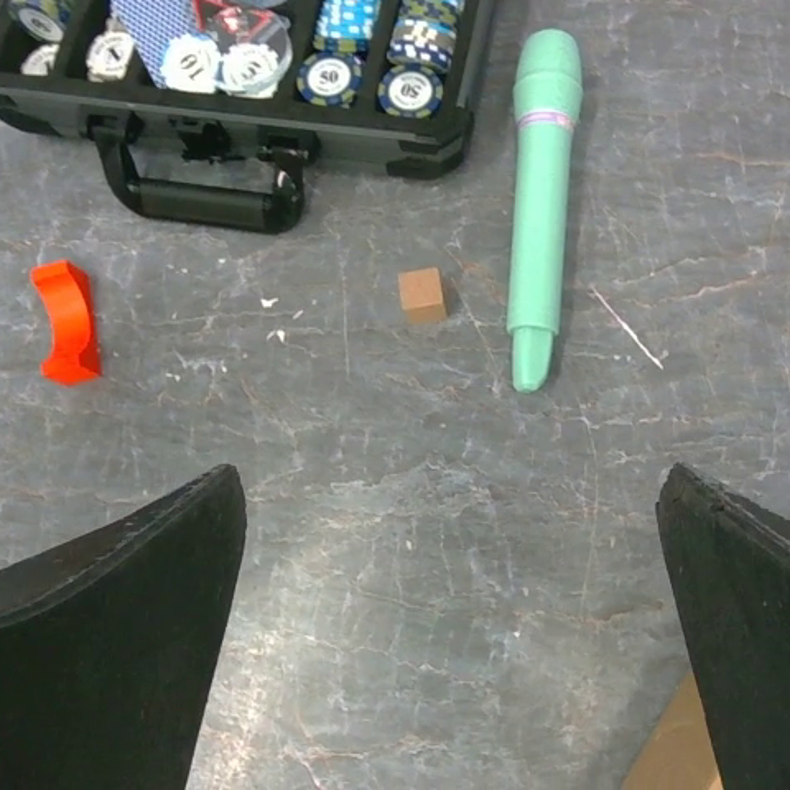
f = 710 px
Input: If the orange-red clip were stacked directly on top of the small brown cube seen at column 420, row 283, which way would the orange-red clip have to shift sideways in the image: right or left?
Output: right
Input: Two claims: the small brown cube seen at column 420, row 283 is to the left of the orange-red clip, or the small brown cube seen at column 420, row 283 is to the right of the orange-red clip, from the camera's view. Which direction appears in the false claim: right or left?
Output: left
